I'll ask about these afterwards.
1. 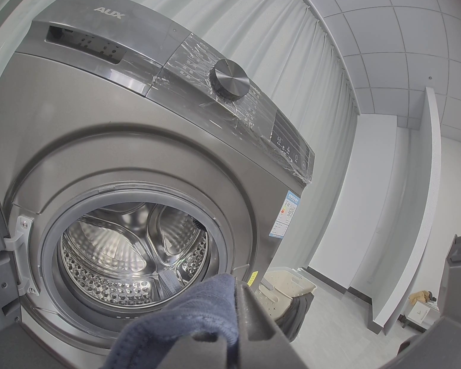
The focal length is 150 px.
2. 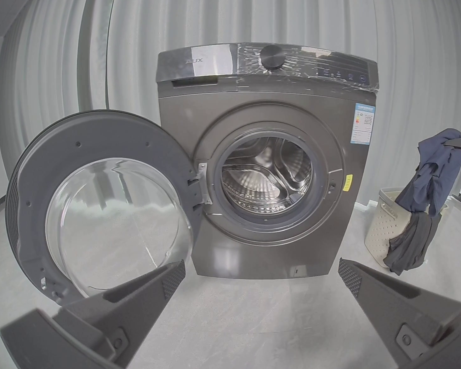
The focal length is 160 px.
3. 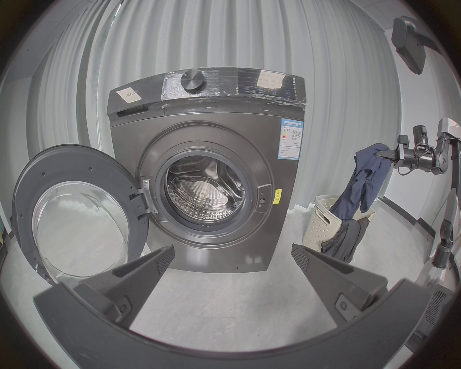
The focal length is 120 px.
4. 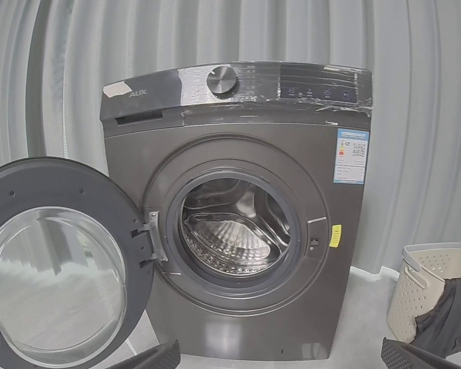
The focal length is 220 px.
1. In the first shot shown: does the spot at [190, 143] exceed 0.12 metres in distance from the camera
Yes.
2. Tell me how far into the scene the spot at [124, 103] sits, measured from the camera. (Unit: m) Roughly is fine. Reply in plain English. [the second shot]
0.9 metres, roughly.
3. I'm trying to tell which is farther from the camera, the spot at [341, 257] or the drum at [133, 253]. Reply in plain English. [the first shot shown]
Probably the spot at [341, 257].
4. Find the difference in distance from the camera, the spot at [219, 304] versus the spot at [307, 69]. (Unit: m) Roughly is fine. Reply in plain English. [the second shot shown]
It's 0.3 metres deeper.
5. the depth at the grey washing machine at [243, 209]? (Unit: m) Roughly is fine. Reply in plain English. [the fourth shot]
I'd estimate 0.8 metres.
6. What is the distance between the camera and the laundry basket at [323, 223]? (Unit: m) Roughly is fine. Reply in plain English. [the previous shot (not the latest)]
That's 0.5 metres.
